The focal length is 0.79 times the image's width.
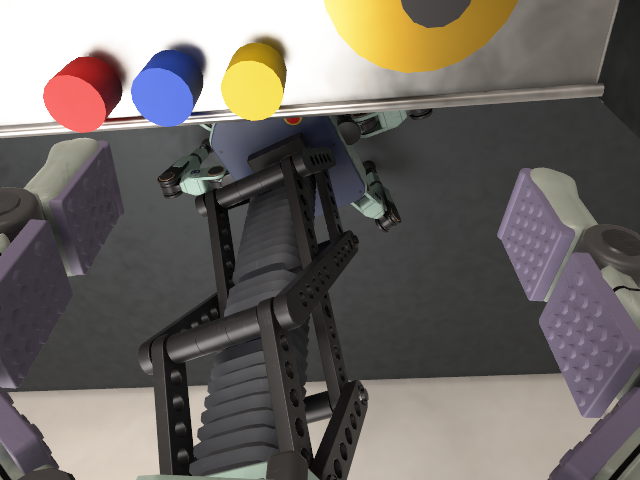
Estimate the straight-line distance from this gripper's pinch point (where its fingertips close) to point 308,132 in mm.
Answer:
1156

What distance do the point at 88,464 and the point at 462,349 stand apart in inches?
66.24

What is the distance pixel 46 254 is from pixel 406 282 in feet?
6.322

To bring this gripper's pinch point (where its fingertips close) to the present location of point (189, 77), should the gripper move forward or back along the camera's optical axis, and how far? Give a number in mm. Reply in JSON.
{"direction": "forward", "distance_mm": 422}

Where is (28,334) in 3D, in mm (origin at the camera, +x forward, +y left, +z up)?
(98, 56, -18)

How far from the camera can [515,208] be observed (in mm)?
136

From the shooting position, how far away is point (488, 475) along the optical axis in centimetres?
199.0

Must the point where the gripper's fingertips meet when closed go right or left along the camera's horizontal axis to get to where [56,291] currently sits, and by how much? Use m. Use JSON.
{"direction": "left", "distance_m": 0.055}

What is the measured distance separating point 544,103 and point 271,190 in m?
0.908

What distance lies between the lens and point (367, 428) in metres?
2.189

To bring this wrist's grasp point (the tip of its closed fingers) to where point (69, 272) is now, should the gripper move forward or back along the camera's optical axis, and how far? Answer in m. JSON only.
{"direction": "back", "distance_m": 0.018}

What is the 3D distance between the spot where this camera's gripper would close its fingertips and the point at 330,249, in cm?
82.2

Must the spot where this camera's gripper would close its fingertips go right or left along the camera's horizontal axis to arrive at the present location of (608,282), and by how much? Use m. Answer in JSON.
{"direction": "right", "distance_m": 0.058}

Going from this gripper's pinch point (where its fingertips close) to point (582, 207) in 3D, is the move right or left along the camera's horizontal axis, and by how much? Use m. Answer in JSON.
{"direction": "right", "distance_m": 0.064}

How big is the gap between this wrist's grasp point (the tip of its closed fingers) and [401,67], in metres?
0.358

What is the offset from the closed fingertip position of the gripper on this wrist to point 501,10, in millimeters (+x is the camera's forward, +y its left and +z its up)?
(289, -154, 179)

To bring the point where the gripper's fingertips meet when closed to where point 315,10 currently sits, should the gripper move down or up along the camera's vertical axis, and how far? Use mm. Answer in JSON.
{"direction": "up", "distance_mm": 236}

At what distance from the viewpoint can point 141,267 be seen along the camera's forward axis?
6.438ft

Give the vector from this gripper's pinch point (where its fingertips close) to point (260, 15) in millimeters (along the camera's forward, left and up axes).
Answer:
(418, 64, 232)

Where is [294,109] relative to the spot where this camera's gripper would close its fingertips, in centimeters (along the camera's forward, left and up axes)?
(47.5, 2.9, 14.3)
